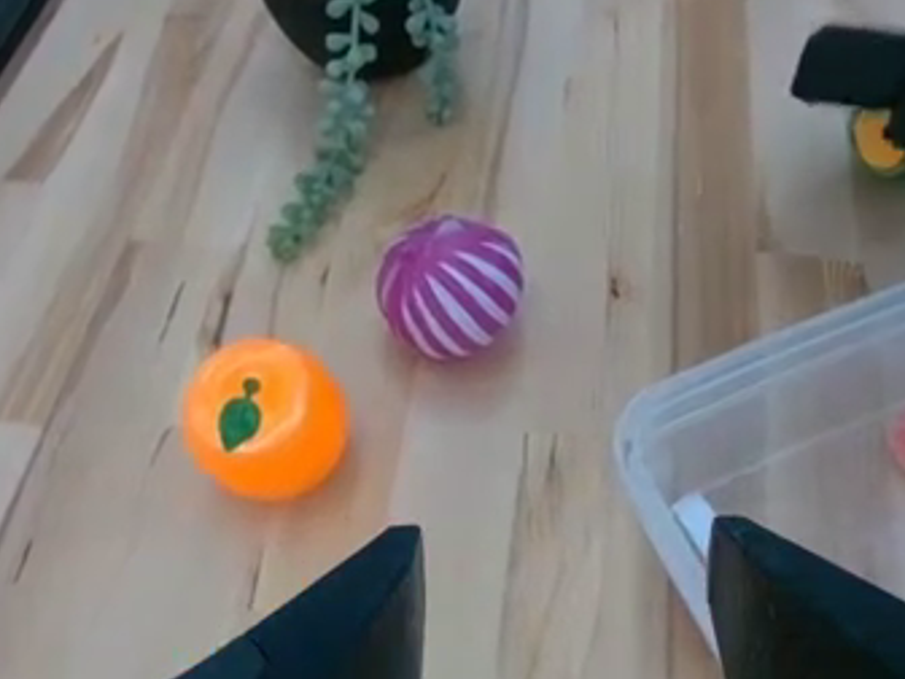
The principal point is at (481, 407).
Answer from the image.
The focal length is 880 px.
Where is the striped ball located with respect to the camera? Answer as x, y, z in cm, with axes x right, y down, z forward. [-1.0, -5.2, 30.4]
